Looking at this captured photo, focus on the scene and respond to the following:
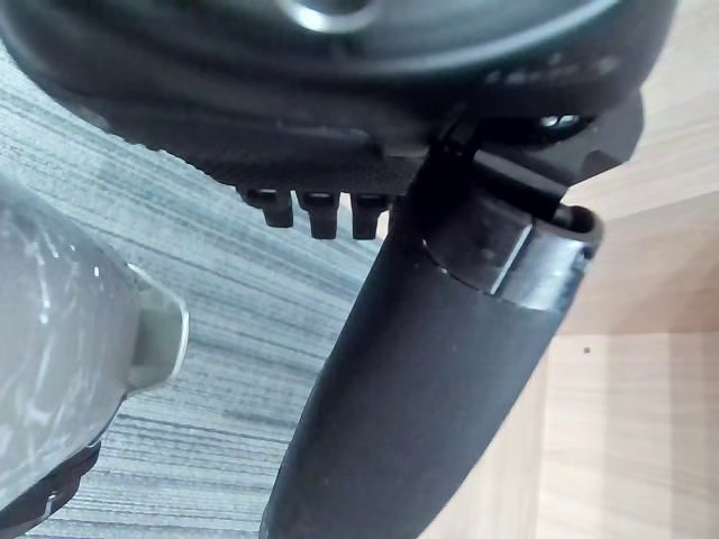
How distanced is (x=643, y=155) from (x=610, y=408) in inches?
18.41

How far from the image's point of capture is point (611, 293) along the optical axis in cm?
46.6

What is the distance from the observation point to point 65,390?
0.359ft

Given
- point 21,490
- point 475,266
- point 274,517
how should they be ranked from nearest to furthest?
point 475,266, point 274,517, point 21,490

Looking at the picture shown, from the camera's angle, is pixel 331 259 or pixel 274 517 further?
pixel 331 259

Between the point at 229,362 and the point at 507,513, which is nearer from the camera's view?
the point at 229,362

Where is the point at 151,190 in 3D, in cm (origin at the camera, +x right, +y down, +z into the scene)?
(-27.3, -11.8, 41.1)

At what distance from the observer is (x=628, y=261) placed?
38.6cm

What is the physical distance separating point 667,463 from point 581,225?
0.64 metres

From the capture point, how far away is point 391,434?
5.4 centimetres

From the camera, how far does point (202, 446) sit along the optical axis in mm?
402

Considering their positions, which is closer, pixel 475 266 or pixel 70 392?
pixel 475 266

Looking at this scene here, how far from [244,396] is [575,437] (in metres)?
0.57

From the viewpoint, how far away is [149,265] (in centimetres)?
39.9

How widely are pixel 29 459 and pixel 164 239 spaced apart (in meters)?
0.36

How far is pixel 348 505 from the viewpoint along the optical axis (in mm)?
61

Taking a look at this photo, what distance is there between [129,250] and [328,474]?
1.431 ft

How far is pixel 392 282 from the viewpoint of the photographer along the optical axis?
0.05m

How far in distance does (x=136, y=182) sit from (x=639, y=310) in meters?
0.70

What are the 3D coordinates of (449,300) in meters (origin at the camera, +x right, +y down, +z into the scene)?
(0.011, 0.002, 0.048)

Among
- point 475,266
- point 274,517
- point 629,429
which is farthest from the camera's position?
point 629,429

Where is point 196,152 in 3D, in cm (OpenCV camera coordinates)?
(-3.1, -2.4, 5.9)

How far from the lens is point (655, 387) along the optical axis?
0.53 metres
